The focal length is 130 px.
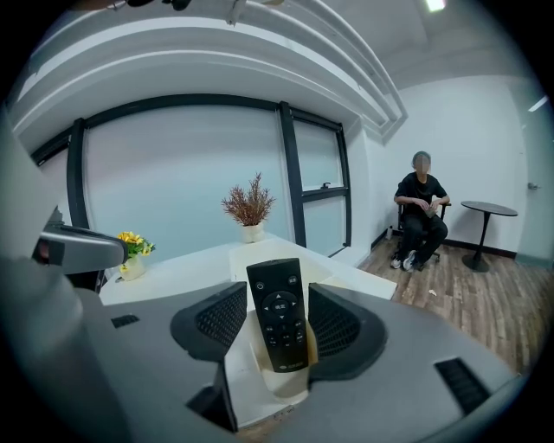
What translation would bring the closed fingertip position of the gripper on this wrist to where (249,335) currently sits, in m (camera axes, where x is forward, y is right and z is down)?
(0.009, -0.022, 0.075)

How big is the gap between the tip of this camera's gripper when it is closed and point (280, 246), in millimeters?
184

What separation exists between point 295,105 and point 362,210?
1.429 m

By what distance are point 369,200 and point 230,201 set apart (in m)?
1.603

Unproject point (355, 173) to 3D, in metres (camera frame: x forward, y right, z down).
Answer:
(1.460, 1.005, -0.595)

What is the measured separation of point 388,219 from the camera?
6.543 feet

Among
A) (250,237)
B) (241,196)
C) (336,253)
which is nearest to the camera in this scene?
(241,196)

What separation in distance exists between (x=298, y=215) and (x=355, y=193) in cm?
95.3

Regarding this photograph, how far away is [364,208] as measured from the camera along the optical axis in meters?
1.468

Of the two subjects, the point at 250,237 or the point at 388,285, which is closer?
the point at 388,285

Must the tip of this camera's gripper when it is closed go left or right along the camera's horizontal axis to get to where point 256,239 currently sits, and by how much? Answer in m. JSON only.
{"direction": "left", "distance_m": 0.079}

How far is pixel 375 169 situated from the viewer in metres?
1.563

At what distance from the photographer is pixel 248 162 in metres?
0.982

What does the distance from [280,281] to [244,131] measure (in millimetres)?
1158

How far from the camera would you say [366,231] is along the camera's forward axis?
1.509 metres

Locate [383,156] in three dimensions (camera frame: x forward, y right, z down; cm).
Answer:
(175.2, 184.8, -111.0)

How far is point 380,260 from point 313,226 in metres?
1.057

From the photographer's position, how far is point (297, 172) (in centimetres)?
109.9

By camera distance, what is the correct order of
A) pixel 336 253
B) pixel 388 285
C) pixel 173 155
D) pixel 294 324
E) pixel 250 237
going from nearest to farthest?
pixel 294 324
pixel 388 285
pixel 250 237
pixel 173 155
pixel 336 253

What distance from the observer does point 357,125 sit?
1.248 meters

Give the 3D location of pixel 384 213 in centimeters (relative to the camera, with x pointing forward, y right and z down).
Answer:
(190.1, 190.1, -12.1)

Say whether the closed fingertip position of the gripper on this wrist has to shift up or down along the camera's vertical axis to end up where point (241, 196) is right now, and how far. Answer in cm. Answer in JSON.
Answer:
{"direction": "up", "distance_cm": 14.0}

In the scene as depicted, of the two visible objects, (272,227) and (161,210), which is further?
(272,227)

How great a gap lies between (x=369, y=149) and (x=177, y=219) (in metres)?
2.281

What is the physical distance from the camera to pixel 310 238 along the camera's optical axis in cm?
139.8

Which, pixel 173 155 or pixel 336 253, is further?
pixel 336 253

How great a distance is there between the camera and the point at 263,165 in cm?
104.9
